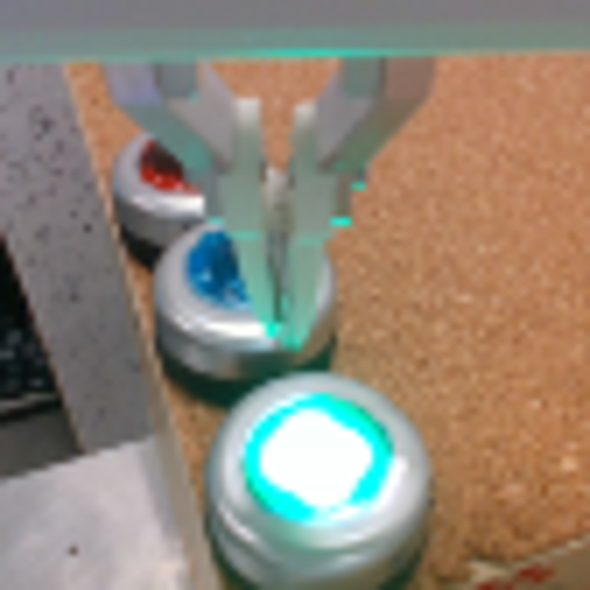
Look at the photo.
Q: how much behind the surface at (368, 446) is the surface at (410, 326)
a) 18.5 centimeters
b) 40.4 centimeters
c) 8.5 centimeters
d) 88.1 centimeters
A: c
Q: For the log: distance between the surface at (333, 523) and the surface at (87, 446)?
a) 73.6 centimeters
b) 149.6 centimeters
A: b
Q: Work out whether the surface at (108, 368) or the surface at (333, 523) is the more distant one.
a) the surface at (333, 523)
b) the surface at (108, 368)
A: b
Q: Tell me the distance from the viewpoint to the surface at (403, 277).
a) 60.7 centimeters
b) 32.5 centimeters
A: b
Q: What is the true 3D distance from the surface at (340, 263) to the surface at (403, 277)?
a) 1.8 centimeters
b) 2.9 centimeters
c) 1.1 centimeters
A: b
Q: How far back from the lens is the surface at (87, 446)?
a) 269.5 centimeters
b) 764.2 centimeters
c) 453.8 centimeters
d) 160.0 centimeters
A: d
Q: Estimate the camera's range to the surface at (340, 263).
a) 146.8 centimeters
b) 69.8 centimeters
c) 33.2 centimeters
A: c
